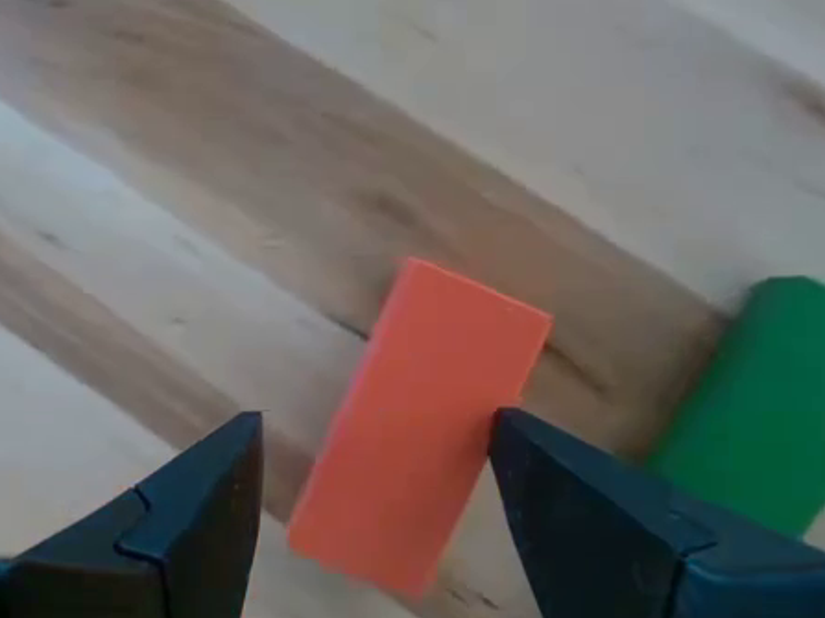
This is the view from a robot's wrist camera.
Would nudging the red-orange bar located at (456, 342) rightward in the camera's view give it more room from the green block located at (785, 412)?
Answer:
No.
Should someone who says the green block located at (785, 412) appears left of the gripper in the wrist camera view be corrected?
Answer:
Yes.
